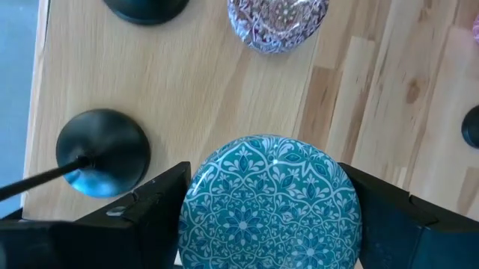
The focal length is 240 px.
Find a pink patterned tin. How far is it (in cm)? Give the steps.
Pixel: (273, 23)
Opposite edges: (233, 26), (319, 26)
Apparent size = 319 - 233 = 86 px
Physical size ~ 5.7 cm
Depth = focal length * physical size / apparent size = 240 * 5.7 / 86 = 15.9 cm
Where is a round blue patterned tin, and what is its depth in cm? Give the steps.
Pixel: (270, 217)
Opposite edges: (184, 202), (358, 202)
Apparent size = 358 - 184 = 174 px
Physical size ~ 5.7 cm
Depth = focal length * physical size / apparent size = 240 * 5.7 / 174 = 7.9 cm
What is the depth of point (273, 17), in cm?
15.3
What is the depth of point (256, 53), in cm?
19.2
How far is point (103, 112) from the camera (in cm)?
18.6
